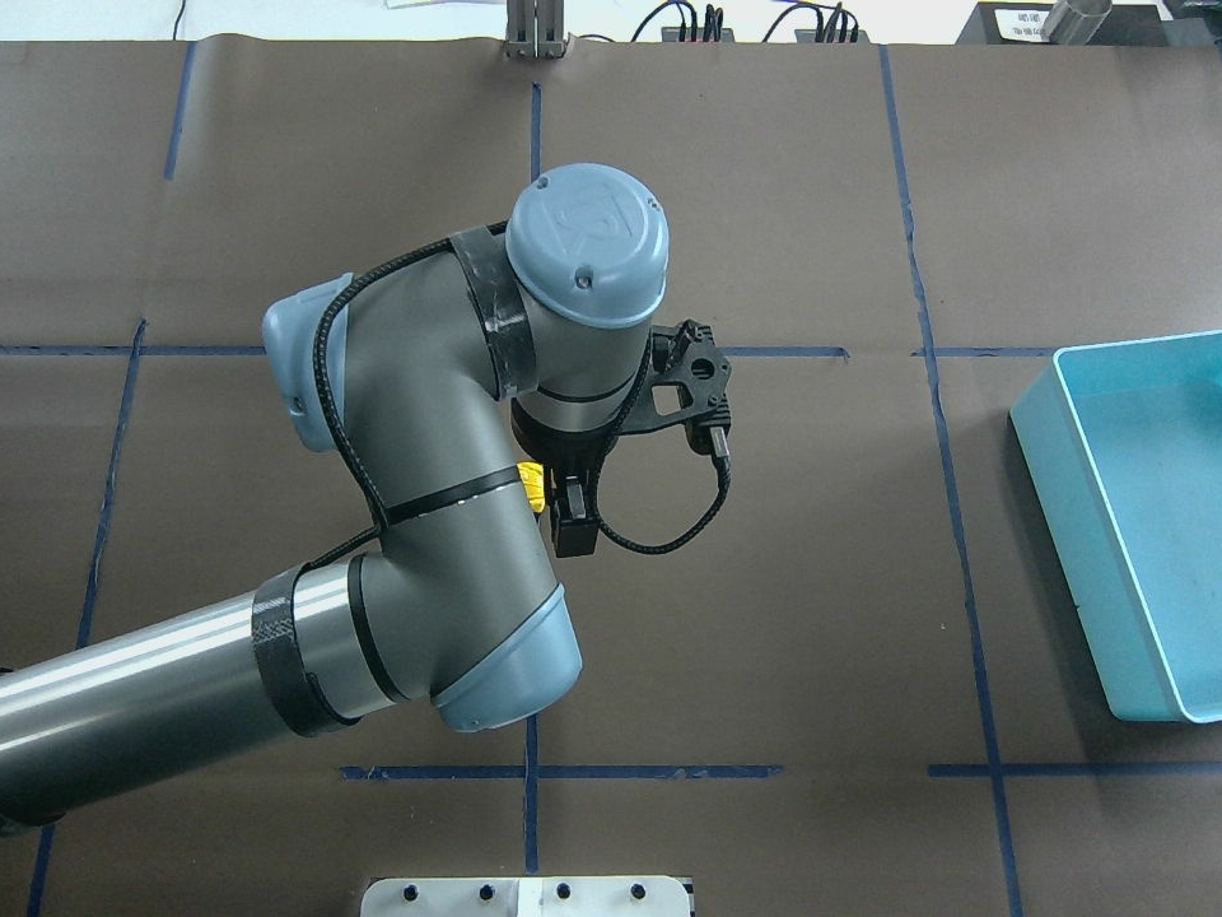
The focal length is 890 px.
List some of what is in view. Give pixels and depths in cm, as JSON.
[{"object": "black power strip", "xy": [839, 29], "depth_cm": 112.6}, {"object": "aluminium frame post", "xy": [533, 28], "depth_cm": 98.9}, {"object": "white pedestal column base", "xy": [602, 895], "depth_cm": 70.9}, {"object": "silver metal cylinder weight", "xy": [1072, 22], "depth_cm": 107.8}]
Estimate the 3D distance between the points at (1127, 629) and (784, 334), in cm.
39.7
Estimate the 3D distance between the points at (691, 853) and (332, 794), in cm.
30.4
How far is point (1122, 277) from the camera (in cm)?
93.5
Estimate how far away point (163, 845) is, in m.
0.73
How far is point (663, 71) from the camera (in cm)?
102.7
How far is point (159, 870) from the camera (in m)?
0.73
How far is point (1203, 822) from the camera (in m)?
0.75
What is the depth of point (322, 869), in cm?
72.9
